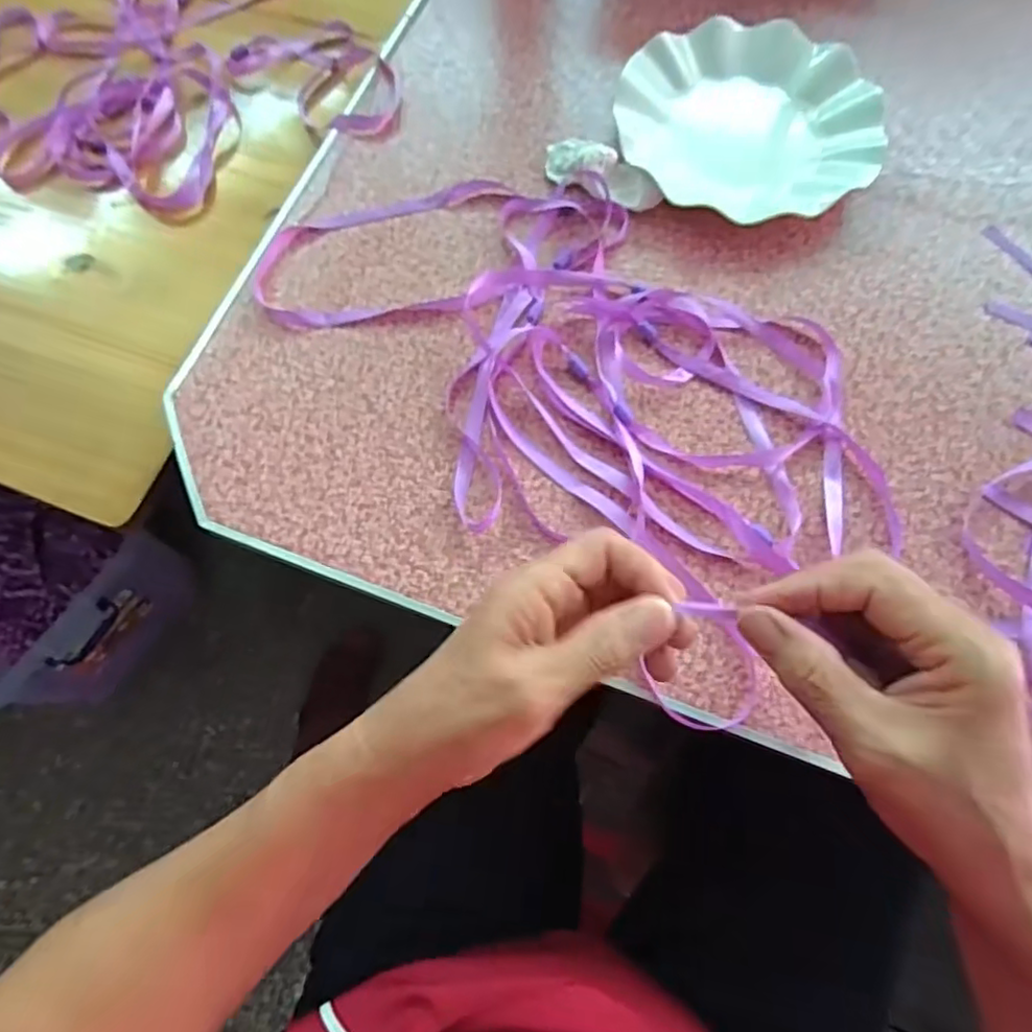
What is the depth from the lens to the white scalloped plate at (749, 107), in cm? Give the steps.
Edge pixels: (614, 119), (883, 119)
Physical size across the line of sight ≈ 19.9 cm
Size in the image = 883 − 614 = 269 px
Focal length ≈ 650 px
Depth = focal length × physical size / size in the image = 650 × 19.9 / 269 = 48.1 cm
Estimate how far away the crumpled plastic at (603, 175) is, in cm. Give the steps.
Edge pixels: (545, 152), (661, 193)
Physical size across the line of sight ≈ 8.8 cm
Size in the image = √((661 − 545)² + (193 − 152)²) = 123 px
Depth = focal length × physical size / size in the image = 650 × 8.8 / 123 = 46.5 cm
